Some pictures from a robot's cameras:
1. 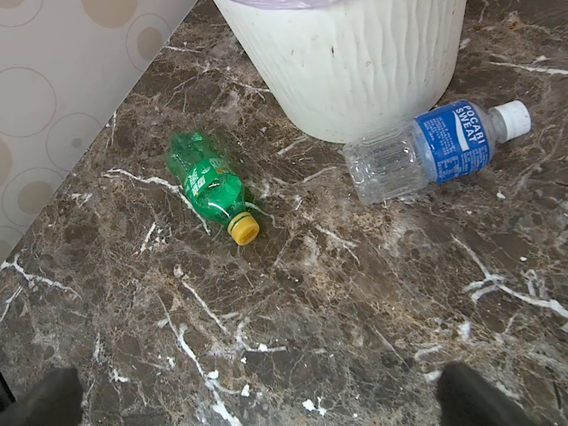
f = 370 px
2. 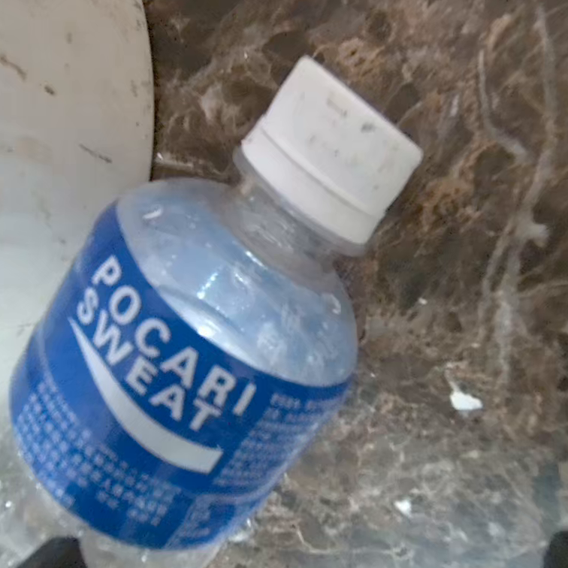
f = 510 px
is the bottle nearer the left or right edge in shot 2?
left
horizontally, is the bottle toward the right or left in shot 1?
right
